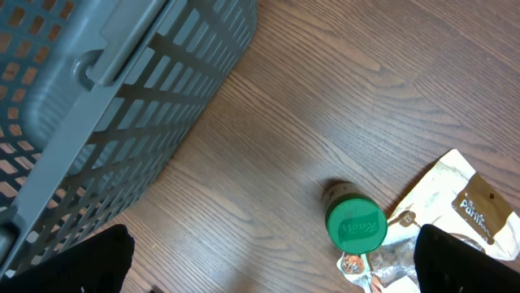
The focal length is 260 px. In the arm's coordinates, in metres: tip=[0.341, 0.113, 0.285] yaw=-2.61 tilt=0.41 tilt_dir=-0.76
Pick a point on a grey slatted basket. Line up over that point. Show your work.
Grey slatted basket: pixel (116, 66)
Spot straight below the gripper: (284, 157)
Offset right in the image ≈ -0.080 m
Offset up in the image ≈ 0.073 m
Image right, in the arm's axes = (cos(yaw), sin(yaw)) = (cos(-2.61), sin(-2.61)) = (-0.862, -0.507)
Image up, in the arm's axes = (-sin(yaw), cos(yaw)) = (0.507, -0.862)
Move = offset right * image right + offset up * image up = -0.080 * (-0.862, -0.507) + 0.073 * (0.507, -0.862) = (0.106, -0.022) m
Goal = tip + move = (0.341, 0.113) + (0.106, -0.022) = (0.447, 0.091) m
Length of the move = sqrt(0.106^2 + (-0.022)^2) = 0.108 m
Lined up before the move (within 0.02 m)? 0.108 >= 0.02, so no
